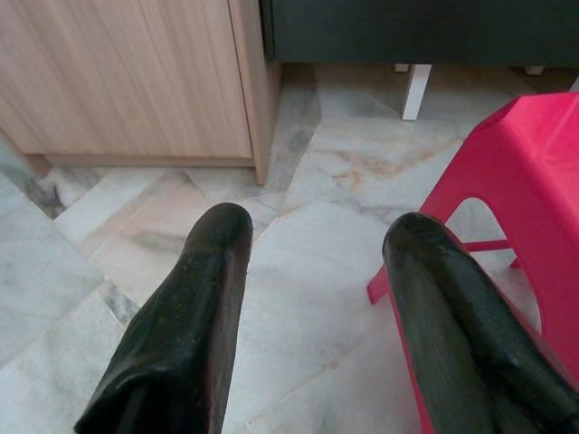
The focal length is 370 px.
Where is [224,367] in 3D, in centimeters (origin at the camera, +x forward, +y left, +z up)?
(7.2, 1.3, -2.9)

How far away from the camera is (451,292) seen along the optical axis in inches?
2.64

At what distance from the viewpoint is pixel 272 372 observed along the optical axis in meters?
0.621

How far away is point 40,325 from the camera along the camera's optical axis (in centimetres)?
68.9

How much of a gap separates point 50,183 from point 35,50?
377 mm

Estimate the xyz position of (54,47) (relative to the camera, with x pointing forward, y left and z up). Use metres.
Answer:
(0.626, 0.407, 0.294)

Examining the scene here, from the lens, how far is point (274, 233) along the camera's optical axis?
79.4cm

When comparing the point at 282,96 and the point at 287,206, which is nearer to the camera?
the point at 287,206

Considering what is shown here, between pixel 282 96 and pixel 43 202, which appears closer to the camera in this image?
pixel 43 202

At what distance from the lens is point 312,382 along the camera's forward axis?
1.999 feet

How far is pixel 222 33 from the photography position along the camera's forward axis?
0.584 meters

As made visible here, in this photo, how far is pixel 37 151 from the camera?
84.2 cm

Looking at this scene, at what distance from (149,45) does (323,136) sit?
0.495 metres

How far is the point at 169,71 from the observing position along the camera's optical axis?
0.650 meters

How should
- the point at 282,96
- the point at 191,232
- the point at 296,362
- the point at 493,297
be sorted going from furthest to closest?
the point at 282,96, the point at 296,362, the point at 191,232, the point at 493,297

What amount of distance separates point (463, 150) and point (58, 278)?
30.64 inches

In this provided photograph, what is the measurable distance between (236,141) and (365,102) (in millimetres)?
468

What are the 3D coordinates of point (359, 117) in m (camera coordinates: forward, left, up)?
(1.018, -0.192, 0.278)

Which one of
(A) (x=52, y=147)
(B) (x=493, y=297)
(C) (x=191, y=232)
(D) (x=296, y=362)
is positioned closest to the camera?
(B) (x=493, y=297)

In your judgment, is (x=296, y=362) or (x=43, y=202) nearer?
(x=296, y=362)

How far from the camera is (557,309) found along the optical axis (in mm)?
254

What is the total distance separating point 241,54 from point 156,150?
31.6 cm

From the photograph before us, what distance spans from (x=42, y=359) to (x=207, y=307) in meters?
0.768
